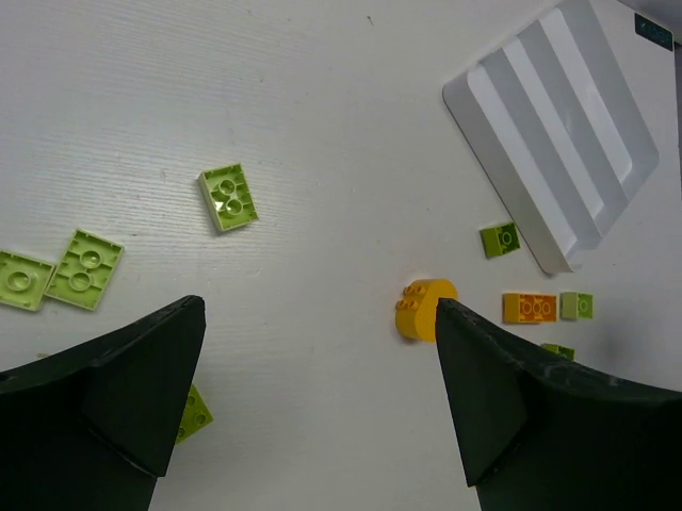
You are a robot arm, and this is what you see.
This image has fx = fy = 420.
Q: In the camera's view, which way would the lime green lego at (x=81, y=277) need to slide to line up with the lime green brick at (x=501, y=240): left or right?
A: right
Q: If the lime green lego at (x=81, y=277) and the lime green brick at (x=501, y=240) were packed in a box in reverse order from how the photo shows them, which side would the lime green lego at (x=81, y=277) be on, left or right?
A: right
